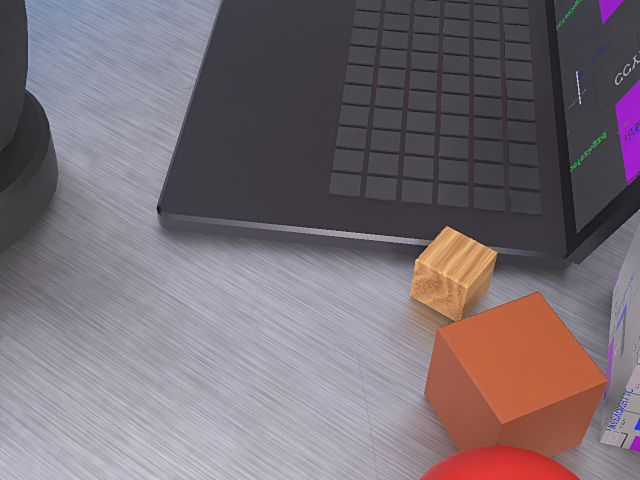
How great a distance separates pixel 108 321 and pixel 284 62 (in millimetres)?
206

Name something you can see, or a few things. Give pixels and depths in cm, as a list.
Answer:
- block (513, 379): 39.0 cm

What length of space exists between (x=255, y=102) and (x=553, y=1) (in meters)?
0.212

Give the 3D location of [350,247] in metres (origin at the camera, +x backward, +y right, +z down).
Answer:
(-0.500, 0.016, 0.004)

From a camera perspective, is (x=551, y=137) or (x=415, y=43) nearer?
(x=551, y=137)

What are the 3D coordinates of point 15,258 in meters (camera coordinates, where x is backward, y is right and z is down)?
(-0.490, -0.153, 0.009)

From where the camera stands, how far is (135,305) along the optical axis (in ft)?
1.551

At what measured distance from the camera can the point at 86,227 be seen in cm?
50.6

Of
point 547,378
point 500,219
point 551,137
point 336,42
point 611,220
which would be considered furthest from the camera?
point 336,42

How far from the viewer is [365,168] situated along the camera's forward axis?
1.728ft

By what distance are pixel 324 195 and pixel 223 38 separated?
149mm

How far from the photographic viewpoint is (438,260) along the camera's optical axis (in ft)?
1.513

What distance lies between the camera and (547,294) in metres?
0.487

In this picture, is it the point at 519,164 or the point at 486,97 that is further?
the point at 486,97

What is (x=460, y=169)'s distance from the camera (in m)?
0.527

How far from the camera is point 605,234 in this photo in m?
0.473

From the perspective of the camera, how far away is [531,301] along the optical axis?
0.417m

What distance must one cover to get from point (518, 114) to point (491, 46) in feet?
0.213
